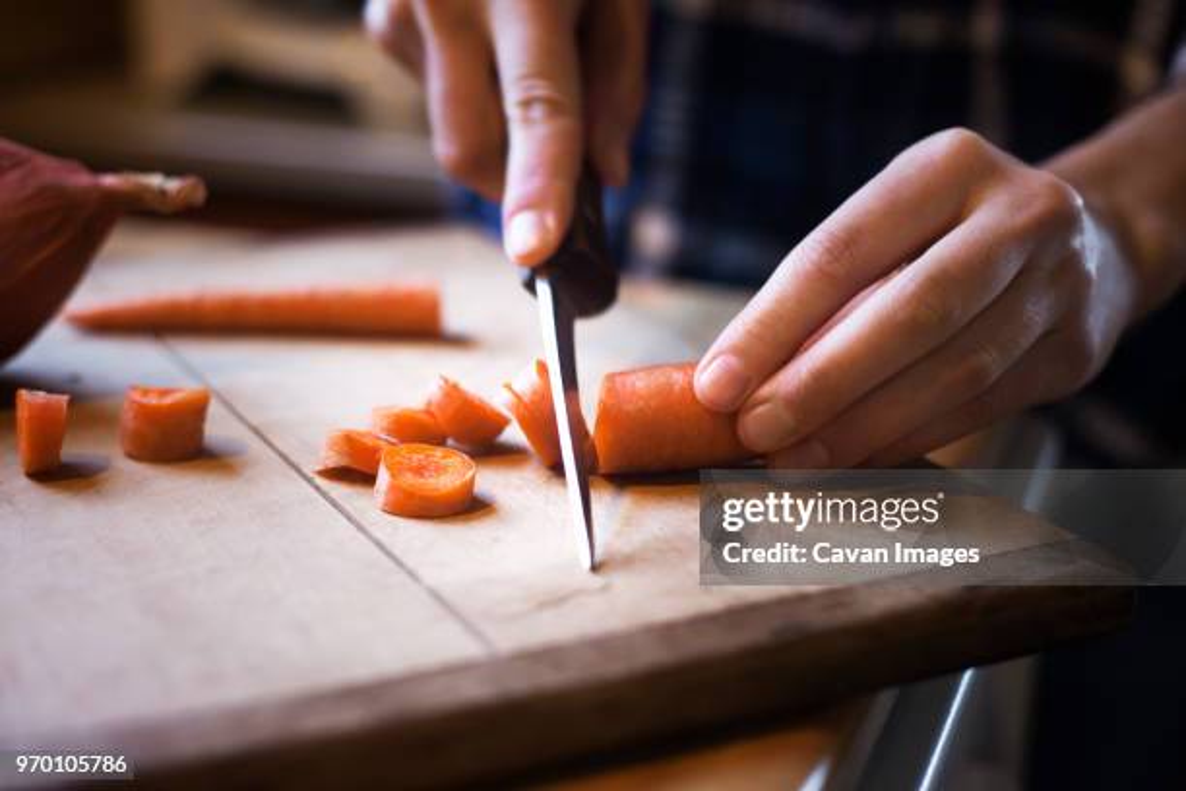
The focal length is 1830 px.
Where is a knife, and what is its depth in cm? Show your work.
Location: (557, 320)
Opposite edges: (580, 561), (584, 169)
Apparent size = √((584 - 580)² + (561 - 169)²) = 392 px
Actual size ≈ 12.8 cm
Distance from the camera = focal length × actual size / apparent size = 1830 × 12.8 / 392 = 59.8 cm
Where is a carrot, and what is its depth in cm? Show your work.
Location: (276, 311)
Opposite edges: (66, 315), (438, 307)
Apparent size = √((438 - 66)² + (315 - 307)²) = 372 px
Actual size ≈ 13.9 cm
Distance from the camera = focal length × actual size / apparent size = 1830 × 13.9 / 372 = 68.4 cm
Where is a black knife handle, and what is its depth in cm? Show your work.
Location: (582, 256)
Opposite edges: (576, 315), (590, 165)
Apparent size = √((590 - 576)² + (315 - 165)²) = 151 px
Actual size ≈ 5.1 cm
Distance from the camera = focal length × actual size / apparent size = 1830 × 5.1 / 151 = 61.8 cm
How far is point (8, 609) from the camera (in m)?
0.48
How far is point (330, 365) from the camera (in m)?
0.66
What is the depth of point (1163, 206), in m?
0.63
